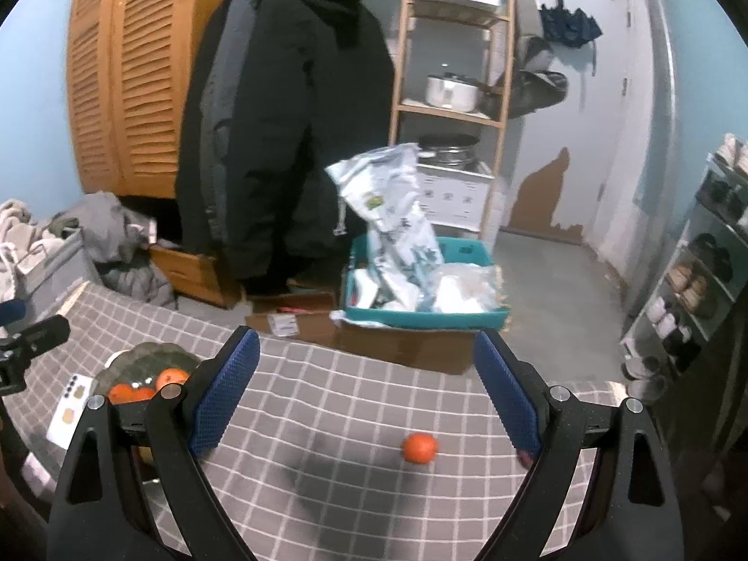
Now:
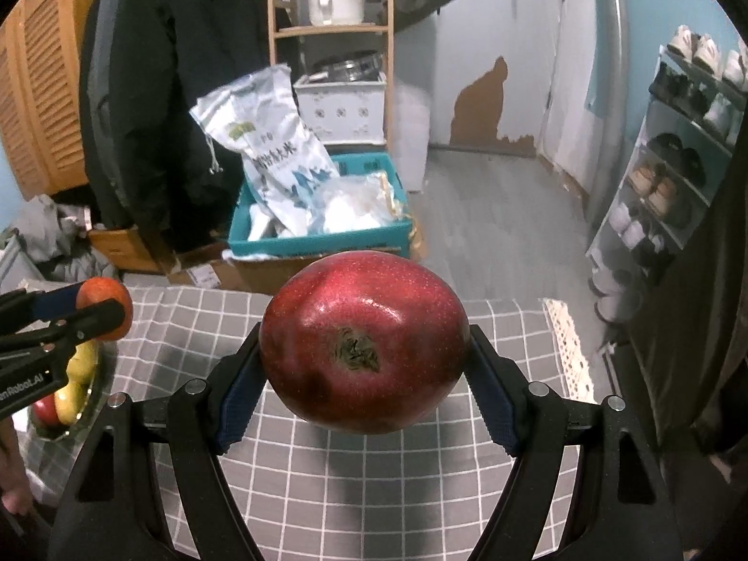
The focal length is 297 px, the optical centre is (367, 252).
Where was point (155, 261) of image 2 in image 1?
[222, 294]
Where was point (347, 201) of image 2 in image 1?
[455, 284]
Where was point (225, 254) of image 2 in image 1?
[334, 315]
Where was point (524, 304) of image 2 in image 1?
[598, 386]
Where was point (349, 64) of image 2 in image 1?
[454, 149]
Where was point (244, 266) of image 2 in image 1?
[352, 329]
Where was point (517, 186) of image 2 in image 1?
[565, 273]
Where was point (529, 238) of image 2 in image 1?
[574, 325]
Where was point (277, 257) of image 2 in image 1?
[390, 327]
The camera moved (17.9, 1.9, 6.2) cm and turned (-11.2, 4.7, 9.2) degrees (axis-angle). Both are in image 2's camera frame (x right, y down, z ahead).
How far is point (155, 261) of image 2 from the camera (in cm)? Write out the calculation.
Same point in image 1: (222, 294)
Lens distortion: too large to triangulate
Depth ≈ 83.8 cm
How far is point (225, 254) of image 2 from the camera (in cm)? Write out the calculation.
Same point in image 1: (334, 315)
Lens distortion: too large to triangulate
Depth ≈ 54.8 cm
